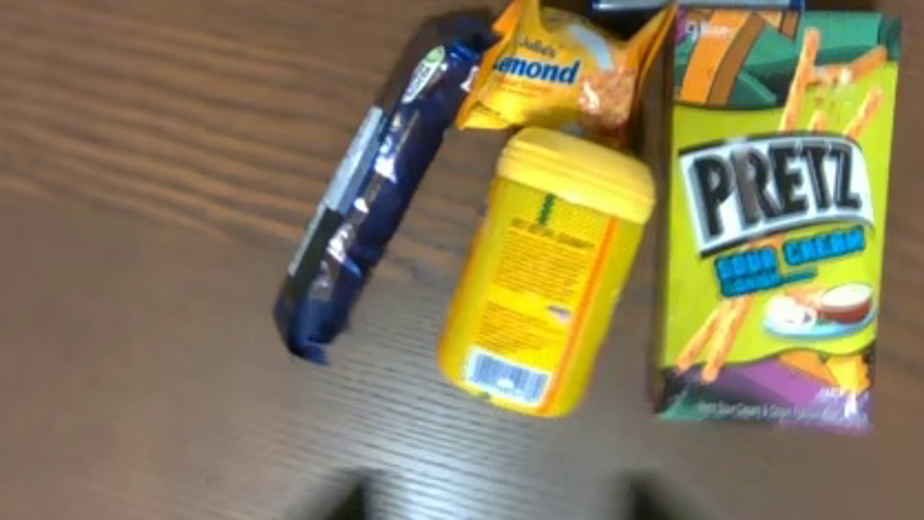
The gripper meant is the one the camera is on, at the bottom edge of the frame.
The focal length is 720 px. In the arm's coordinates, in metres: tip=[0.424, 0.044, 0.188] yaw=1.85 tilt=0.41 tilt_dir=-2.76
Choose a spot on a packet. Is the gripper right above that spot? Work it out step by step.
Packet: at (785, 74)
Where the gripper would land: (512, 334)
Offset right in the image ~ 0.096 m
Offset up in the image ~ 0.091 m
Image right, in the arm's axes = (cos(yaw), sin(yaw)) = (cos(1.85), sin(1.85)) = (-0.276, 0.961)
Image up, in the arm's axes = (-sin(yaw), cos(yaw)) = (-0.961, -0.276)
Move = offset right * image right + offset up * image up = 0.096 * (-0.276, 0.961) + 0.091 * (-0.961, -0.276) = (-0.114, 0.067) m
Target = tip + move = (0.424, 0.044) + (-0.114, 0.067) = (0.310, 0.111) m
Length of the move = sqrt((-0.114)**2 + 0.067**2) = 0.132 m
Lined up (within 0.02 m)? 0.132 >= 0.02, so no
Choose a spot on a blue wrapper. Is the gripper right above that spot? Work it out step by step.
Blue wrapper: at (407, 120)
Where the gripper would land: (512, 334)
Offset right in the image ~ -0.040 m
Offset up in the image ~ 0.075 m
Image right, in the arm's axes = (cos(yaw), sin(yaw)) = (cos(1.85), sin(1.85)) = (-0.276, 0.961)
Image up, in the arm's axes = (-sin(yaw), cos(yaw)) = (-0.961, -0.276)
Move = offset right * image right + offset up * image up = -0.040 * (-0.276, 0.961) + 0.075 * (-0.961, -0.276) = (-0.061, -0.059) m
Target = tip + move = (0.424, 0.044) + (-0.061, -0.059) = (0.363, -0.015) m
Length of the move = sqrt((-0.061)**2 + (-0.059)**2) = 0.085 m
Lined up (within 0.02 m)? 0.085 >= 0.02, so no
